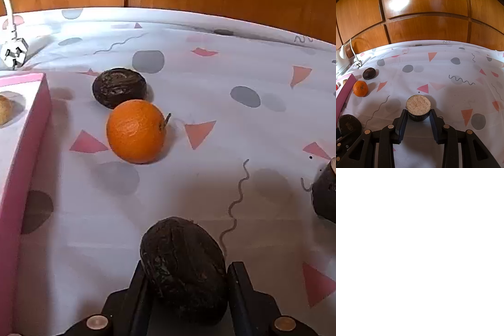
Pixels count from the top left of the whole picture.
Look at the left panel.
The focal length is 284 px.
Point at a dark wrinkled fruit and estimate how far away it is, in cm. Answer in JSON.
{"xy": [182, 268], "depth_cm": 9.9}
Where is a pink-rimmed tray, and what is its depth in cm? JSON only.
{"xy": [17, 204], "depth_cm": 12.3}
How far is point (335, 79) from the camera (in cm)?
28.5
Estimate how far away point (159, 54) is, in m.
0.247
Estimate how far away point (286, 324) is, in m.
0.075
